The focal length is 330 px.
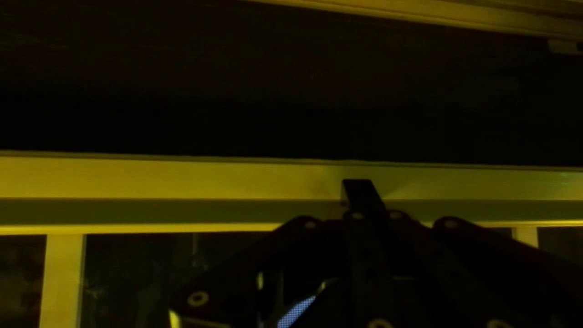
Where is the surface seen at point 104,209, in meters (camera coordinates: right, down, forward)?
(-0.082, 0.019, 0.145)

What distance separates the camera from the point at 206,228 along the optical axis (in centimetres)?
15.0

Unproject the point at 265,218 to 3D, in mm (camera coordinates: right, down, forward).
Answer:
(-13, 25, 156)

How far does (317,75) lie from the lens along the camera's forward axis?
0.718ft

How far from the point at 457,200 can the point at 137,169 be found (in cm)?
16.5

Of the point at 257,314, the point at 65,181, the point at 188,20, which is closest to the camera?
the point at 257,314

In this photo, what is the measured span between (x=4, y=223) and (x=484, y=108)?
289 millimetres

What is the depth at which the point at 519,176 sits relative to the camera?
18.8 cm

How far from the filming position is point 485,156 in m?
0.24

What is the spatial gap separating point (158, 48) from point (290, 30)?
81 mm

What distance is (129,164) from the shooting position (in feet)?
0.48

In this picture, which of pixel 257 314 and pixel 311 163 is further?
pixel 311 163

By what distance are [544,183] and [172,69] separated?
8.95 inches

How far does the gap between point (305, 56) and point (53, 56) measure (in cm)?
14.5

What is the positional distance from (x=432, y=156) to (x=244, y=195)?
0.470 feet

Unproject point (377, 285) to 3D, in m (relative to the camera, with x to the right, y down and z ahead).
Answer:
(0.021, 0.030, 0.083)

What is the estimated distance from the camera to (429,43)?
9.35 inches

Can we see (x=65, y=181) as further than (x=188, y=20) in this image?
No

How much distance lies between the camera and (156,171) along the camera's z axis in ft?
0.49

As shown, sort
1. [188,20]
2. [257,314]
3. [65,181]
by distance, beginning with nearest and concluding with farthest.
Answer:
[257,314]
[65,181]
[188,20]

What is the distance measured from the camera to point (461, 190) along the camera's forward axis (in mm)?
184

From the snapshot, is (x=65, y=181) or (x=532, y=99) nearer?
(x=65, y=181)

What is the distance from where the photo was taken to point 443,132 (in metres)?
0.24
